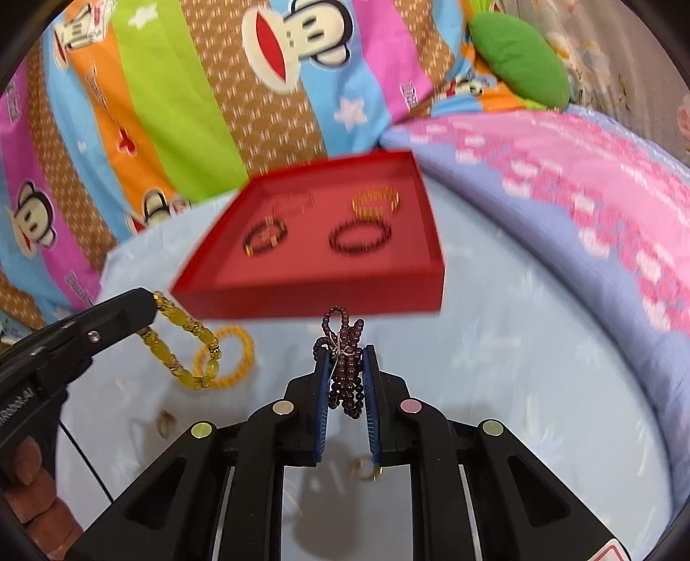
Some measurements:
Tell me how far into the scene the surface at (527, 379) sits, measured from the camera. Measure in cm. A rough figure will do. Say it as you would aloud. fourteen centimetres
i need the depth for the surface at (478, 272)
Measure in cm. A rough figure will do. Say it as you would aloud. twenty-one centimetres
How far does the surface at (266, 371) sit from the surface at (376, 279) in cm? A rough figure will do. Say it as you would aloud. eleven centimetres
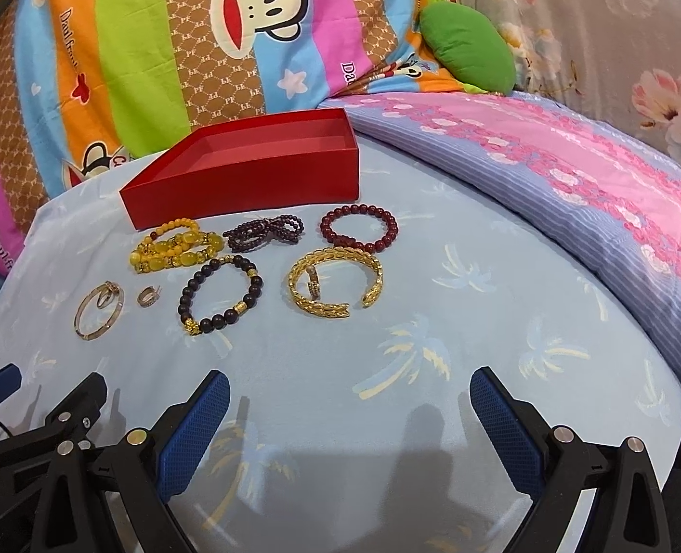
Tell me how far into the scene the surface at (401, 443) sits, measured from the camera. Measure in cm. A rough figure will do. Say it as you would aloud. eleven centimetres
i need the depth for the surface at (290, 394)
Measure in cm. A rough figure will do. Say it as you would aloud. thirteen centimetres
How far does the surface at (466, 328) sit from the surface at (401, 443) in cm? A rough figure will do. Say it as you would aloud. seven centimetres
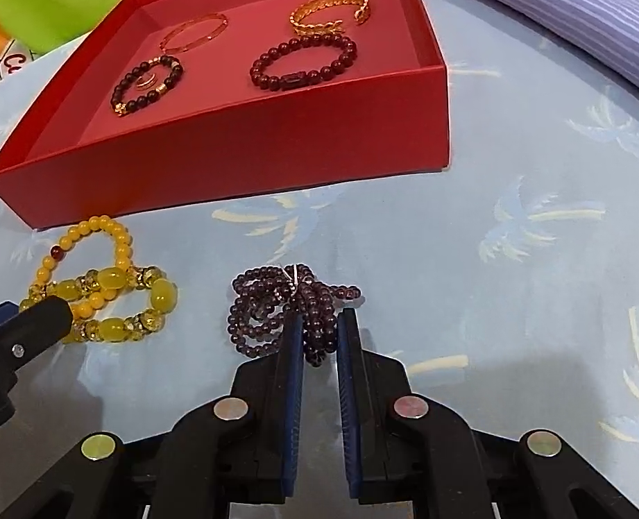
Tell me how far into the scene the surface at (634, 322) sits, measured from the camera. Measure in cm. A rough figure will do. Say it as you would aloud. twelve centimetres
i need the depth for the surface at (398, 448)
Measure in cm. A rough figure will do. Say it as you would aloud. seven centimetres
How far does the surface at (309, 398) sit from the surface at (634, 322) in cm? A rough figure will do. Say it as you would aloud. eleven centimetres
